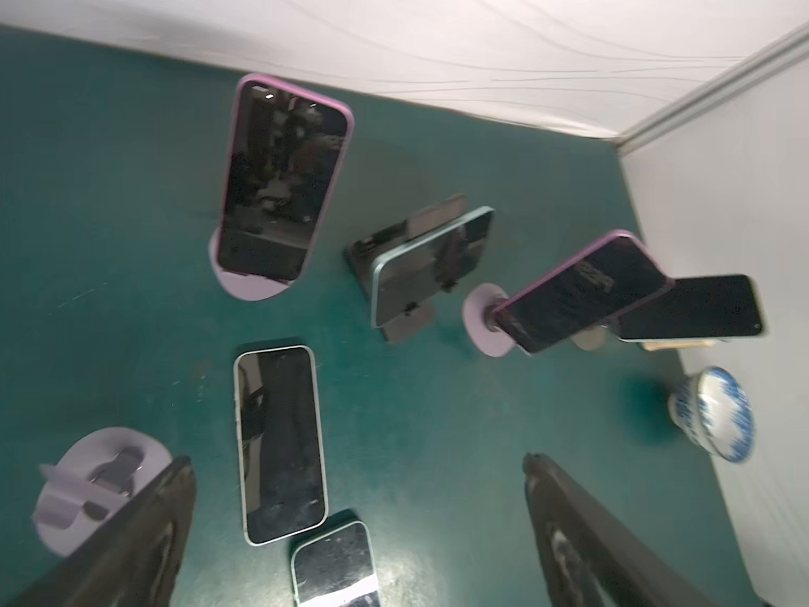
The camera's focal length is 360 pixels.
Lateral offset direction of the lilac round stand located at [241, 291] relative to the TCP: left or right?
Left.
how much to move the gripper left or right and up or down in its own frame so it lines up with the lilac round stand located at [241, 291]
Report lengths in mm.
You'd move 110 mm left and 81 mm down.
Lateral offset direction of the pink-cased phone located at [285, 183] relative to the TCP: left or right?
Left.
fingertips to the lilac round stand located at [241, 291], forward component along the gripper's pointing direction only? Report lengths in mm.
That'd be 243 mm.
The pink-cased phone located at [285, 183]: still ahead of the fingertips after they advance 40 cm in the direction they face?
no
